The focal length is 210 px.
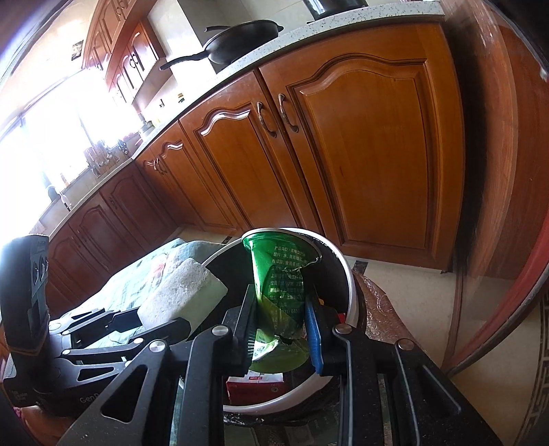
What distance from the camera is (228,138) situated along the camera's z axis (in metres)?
0.64

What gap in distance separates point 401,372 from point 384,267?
2.222 feet

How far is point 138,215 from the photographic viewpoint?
4.124 feet

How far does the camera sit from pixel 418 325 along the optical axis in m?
0.46

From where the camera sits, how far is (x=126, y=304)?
290 mm

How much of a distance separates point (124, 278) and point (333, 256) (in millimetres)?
441

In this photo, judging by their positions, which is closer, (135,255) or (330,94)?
(330,94)

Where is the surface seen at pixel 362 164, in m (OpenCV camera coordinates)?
(0.209, -0.179, 0.482)

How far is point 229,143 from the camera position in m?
0.65

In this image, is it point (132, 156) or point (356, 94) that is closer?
point (356, 94)

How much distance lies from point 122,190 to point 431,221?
1.68 meters

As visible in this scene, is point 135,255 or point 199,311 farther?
point 135,255

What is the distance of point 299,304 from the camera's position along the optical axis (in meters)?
0.10

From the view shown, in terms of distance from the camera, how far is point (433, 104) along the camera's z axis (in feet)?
0.92

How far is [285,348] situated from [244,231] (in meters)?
0.93

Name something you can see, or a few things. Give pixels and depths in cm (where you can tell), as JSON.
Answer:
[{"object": "black pan", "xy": [240, 34]}, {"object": "crushed green soda can", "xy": [280, 284], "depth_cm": 10.1}, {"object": "foam block", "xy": [181, 294]}, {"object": "bin", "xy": [347, 270]}]

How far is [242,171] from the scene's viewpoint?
2.365ft

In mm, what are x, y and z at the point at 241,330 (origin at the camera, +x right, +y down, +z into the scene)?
(-16, 40, 81)
